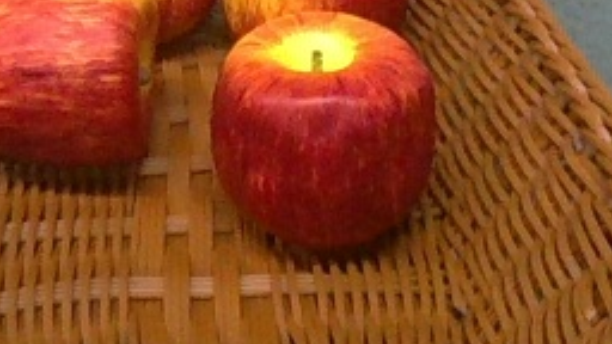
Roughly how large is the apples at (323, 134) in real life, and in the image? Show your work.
Actual size ≈ 7.1 cm
Edges: (323, 13), (323, 252)
Size in the image = 252 − 13 = 239 px
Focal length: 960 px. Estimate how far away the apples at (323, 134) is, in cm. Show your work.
Distance from the camera = focal length × actual size ÷ size in the image = 960 × 7.1 ÷ 239 = 28.5 cm
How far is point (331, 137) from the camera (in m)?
0.260
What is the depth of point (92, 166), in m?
0.333
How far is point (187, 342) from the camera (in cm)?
26.7
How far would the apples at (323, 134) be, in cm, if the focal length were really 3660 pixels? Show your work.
Distance from the camera = focal length × actual size ÷ size in the image = 3660 × 7.1 ÷ 239 = 108.7 cm
